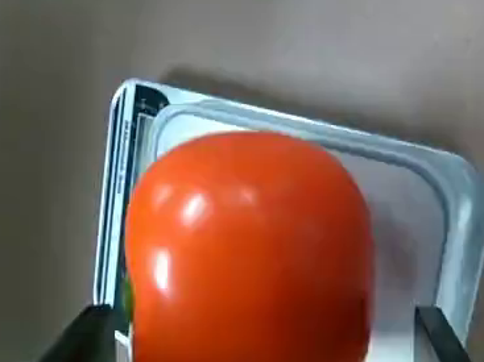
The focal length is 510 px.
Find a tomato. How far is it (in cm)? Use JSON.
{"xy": [248, 238], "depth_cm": 12.8}
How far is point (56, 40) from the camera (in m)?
0.335
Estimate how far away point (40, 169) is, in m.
0.352
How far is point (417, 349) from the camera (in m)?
0.131
